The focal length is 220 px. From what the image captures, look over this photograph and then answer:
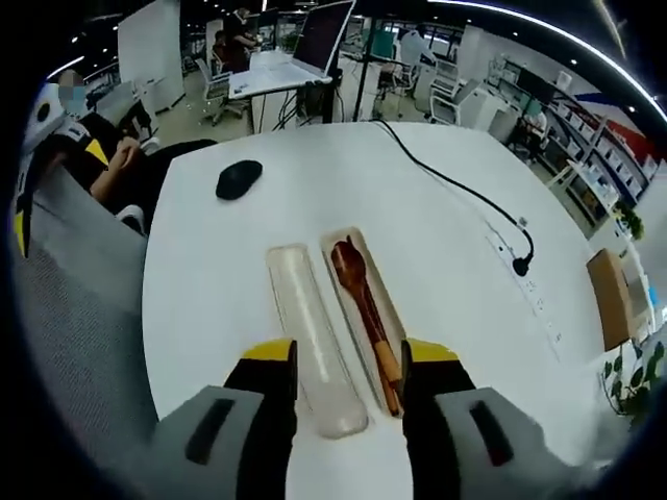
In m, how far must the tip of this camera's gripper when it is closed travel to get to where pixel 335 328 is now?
0.115

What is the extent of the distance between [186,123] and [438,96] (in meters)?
3.248

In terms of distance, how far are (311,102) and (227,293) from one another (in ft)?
7.637

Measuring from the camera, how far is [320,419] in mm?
168

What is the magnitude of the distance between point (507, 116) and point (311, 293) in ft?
15.000

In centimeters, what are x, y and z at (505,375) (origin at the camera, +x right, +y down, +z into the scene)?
(22.4, 18.9, 20.1)

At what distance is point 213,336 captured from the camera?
20.1cm

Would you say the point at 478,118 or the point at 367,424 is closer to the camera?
the point at 367,424

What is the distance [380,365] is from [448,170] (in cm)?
45.8

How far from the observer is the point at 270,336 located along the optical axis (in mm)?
216

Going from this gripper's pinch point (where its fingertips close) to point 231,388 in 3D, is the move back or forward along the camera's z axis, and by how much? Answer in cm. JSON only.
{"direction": "back", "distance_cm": 6.9}

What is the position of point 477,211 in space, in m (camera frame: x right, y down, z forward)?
(0.272, -0.060, 0.393)

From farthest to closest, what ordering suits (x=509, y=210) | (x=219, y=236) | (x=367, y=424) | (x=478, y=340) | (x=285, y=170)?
(x=509, y=210)
(x=285, y=170)
(x=219, y=236)
(x=478, y=340)
(x=367, y=424)

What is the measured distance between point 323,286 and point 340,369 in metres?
0.101

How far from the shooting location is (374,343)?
21.0 cm

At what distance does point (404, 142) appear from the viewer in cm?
52.2

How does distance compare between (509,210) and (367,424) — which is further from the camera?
(509,210)

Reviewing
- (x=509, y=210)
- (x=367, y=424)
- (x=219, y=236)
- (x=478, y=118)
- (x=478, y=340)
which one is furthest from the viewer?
(x=478, y=118)

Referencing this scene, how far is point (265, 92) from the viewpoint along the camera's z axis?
1.363 feet

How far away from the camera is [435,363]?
3.20 inches

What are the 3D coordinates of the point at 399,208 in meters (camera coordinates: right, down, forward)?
(0.091, -0.054, 0.361)

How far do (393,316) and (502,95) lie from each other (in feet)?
18.470

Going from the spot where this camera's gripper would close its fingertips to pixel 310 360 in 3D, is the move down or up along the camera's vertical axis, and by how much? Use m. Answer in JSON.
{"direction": "down", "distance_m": 0.072}

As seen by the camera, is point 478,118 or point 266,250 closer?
point 266,250

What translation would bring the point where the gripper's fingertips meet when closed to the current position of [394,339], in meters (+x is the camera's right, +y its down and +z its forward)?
(0.040, 0.049, 0.086)

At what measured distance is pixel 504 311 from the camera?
0.864ft

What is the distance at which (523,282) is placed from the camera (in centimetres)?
30.0
